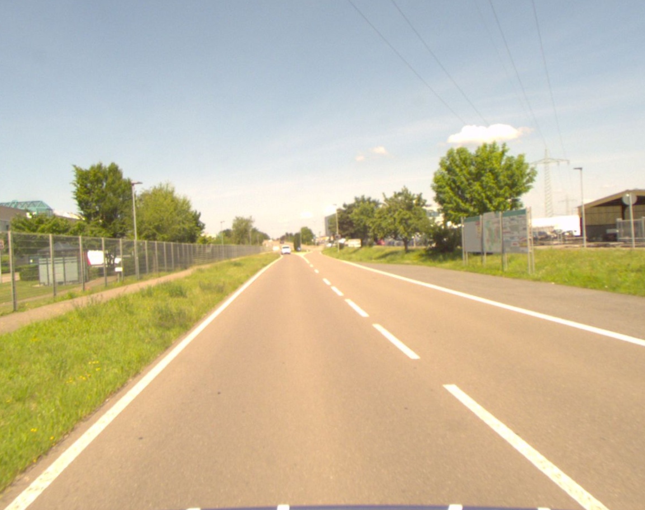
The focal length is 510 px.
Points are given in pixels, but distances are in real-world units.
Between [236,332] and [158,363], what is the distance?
8.92ft

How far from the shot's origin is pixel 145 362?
699 cm

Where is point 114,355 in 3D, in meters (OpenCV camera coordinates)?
(-3.11, 1.49, 7.32)

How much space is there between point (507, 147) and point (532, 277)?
1534cm

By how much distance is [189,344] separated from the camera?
872 centimetres

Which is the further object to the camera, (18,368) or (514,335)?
(514,335)

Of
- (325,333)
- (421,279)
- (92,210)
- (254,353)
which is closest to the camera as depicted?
(254,353)

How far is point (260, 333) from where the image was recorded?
9798 millimetres

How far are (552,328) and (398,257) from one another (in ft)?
103

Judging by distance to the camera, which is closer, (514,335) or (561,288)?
(514,335)

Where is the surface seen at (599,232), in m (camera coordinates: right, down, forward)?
(30.16, -2.50, 58.88)

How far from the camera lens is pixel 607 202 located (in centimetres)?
5769

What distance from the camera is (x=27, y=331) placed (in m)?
8.94

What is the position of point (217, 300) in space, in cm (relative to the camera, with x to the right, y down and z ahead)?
(-319, 135, 1489)

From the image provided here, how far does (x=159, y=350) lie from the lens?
7695 mm

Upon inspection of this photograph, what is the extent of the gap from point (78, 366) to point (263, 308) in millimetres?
7153

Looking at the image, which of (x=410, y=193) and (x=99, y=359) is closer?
(x=99, y=359)

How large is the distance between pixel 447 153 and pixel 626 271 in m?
16.8

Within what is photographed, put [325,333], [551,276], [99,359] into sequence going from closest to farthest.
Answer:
[99,359] → [325,333] → [551,276]

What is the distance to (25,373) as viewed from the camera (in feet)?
20.9

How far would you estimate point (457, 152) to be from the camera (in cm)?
3208

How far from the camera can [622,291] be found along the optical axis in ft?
49.3

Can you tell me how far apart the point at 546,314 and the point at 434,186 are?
22237 mm
